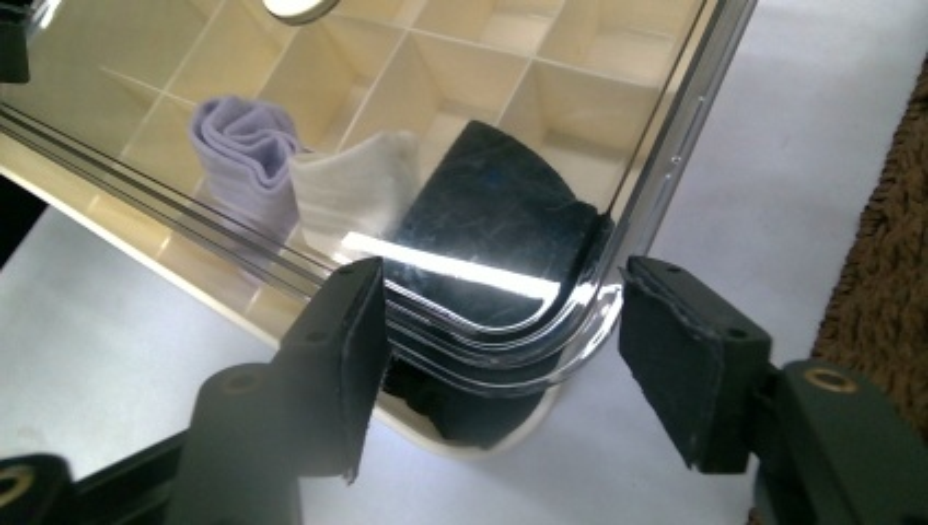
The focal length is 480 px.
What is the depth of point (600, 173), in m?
0.202
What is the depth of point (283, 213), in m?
0.175
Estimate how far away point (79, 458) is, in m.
0.240
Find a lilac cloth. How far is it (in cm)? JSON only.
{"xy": [244, 134], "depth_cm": 17.4}
